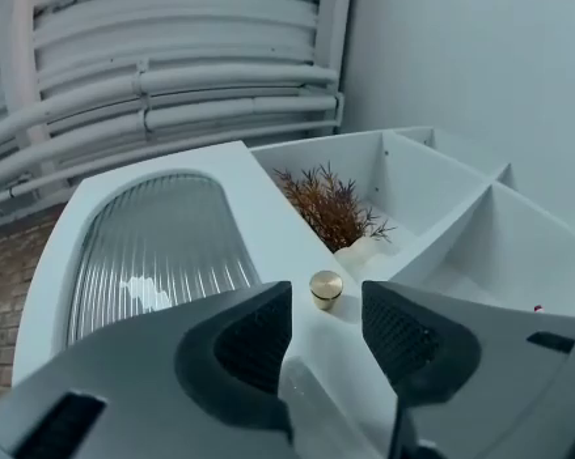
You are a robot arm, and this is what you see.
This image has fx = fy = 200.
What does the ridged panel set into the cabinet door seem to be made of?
It looks like clear fluted glass or plastic.
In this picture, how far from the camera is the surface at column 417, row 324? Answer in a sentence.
The surface at column 417, row 324 is at a depth of 5.5 centimeters.
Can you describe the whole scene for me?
A white cabinet stands open in front of you, its door fitted with an arched, ridged panel and a round gold-coloured knob. Inside are white compartments, one holding a dried-looking brown plant. White pipes run along the wall behind it, a brick-patterned surface shows at the left, and your two grey gripper fingers with dark pads are in the foreground.
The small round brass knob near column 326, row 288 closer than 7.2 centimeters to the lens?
No
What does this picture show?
It shows your gripper reaching toward an open white cabinet, with a knob on its door and a dried brown plant inside.
